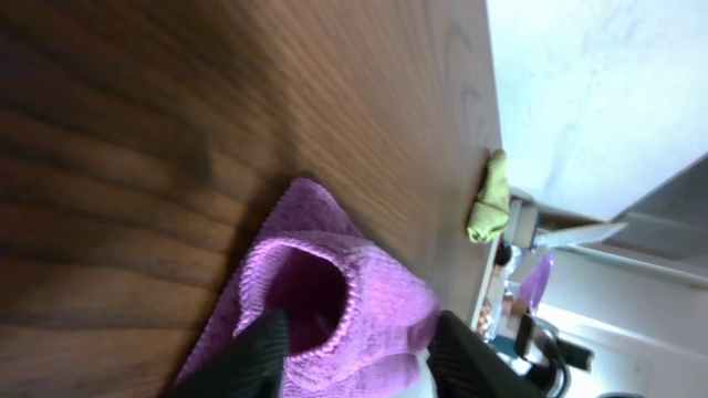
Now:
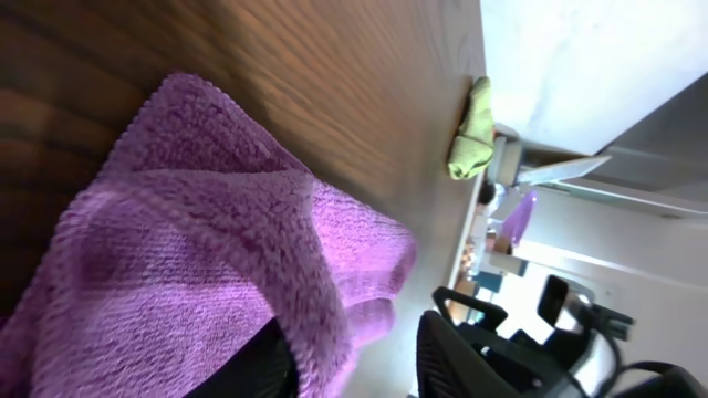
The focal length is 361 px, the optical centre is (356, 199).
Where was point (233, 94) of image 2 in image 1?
[323, 187]
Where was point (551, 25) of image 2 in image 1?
[560, 108]
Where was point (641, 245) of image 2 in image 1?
[667, 316]
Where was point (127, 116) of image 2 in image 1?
[269, 206]
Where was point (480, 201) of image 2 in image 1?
[497, 263]
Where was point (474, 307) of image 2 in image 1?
hidden
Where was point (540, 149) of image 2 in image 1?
[556, 213]
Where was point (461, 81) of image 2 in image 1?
[480, 152]
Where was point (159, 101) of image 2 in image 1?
[289, 197]
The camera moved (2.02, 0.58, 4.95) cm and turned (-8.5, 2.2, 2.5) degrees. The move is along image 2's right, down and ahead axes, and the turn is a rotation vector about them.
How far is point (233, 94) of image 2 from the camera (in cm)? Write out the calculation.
Match in image 1: (323, 187)
Lens distortion: small
Corrected for the turn = (323, 187) rotated by (8.5, -2.2, -2.5) degrees = (307, 134)
Parallax in x = 307 - 233 = 74 px
Pixels from centre = 307 - 356 = -49 px
Depth = (focal length * move right - pixels from centre * move ahead) / parallax = (361 * 2.02 - (-49) * 4.95) / 74 = (729.22 - (-242.55)) / 74 = 971.77 / 74 = 13.1 cm
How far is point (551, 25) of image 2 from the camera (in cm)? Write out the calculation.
Match in image 1: (560, 108)
Lens distortion: small
Corrected for the turn = (560, 108) rotated by (8.5, -2.2, -2.5) degrees = (547, 42)
Parallax in y = 42 - 25 = 17 px
Pixels from centre = 42 - 199 = -157 px
Depth = (focal length * move down - pixels from centre * move ahead) / parallax = (361 * 0.58 - (-157) * 4.95) / 17 = (209.38 - (-777.15)) / 17 = 986.53 / 17 = 58.0 cm
